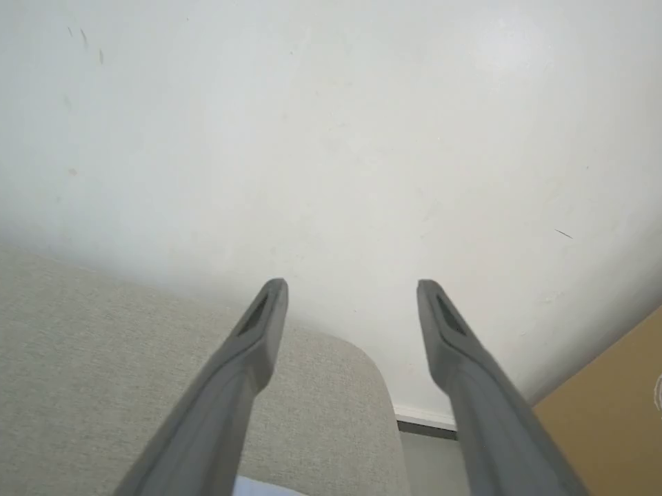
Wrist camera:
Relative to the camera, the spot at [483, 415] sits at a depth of 6.4 centimetres.
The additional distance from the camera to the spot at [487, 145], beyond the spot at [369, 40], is 6.6 centimetres.
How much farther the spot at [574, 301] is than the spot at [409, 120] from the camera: 17.7 centimetres.
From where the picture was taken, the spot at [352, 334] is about 61.8 centimetres away.
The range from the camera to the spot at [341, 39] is 34.8 centimetres.
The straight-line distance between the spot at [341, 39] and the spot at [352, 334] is 46.4 centimetres.
